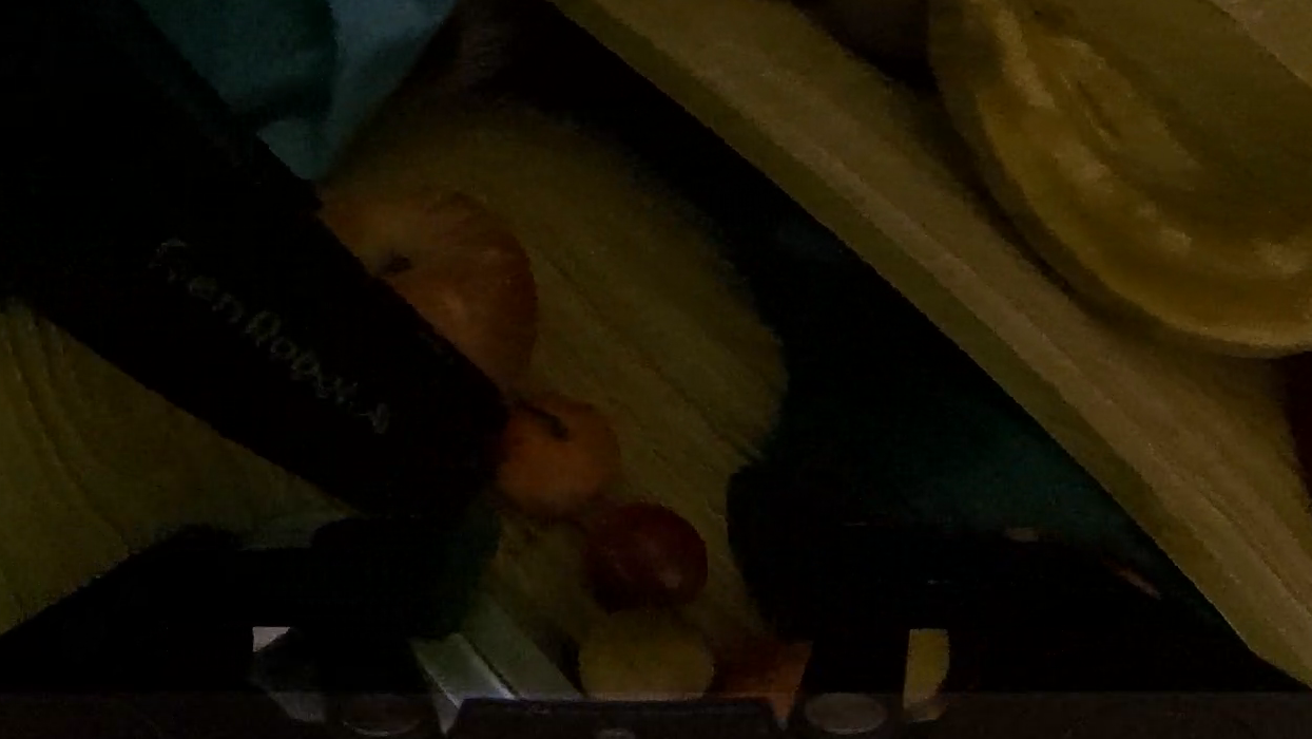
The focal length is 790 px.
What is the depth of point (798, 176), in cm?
19.1
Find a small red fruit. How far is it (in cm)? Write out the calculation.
Location: (642, 555)
Opposite edges: (581, 557), (705, 551)
Apparent size = sqrt((705 - 581)^2 + (557 - 551)^2) = 124 px
Physical size: about 2.9 cm
Distance = focal length * physical size / apparent size = 790 * 2.9 / 124 = 18.5 cm
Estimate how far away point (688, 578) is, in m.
0.169
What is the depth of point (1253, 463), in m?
0.151
